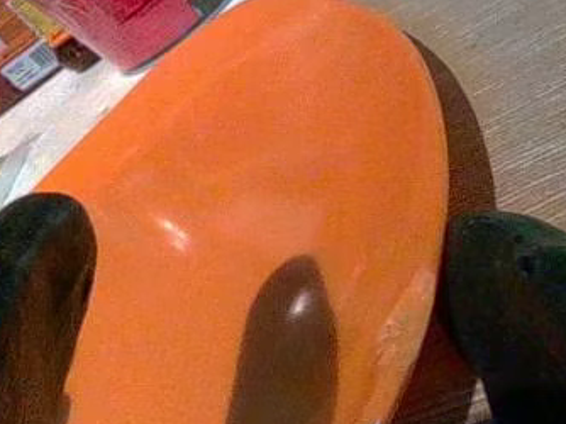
What's the range from the camera to the surface at 460,390? Tell me briefly. Roughly 0.10 meters from the viewpoint.
the surface at 166,29 further than 0.2 meters from cam yes
Would you say the surface at 21,214 or the surface at 82,95 is farther from the camera? Answer in a sentence. The more distant is the surface at 82,95.
From this vantage point, how far off is the surface at 44,83? Answer in a sentence. Its depth is about 0.51 meters.
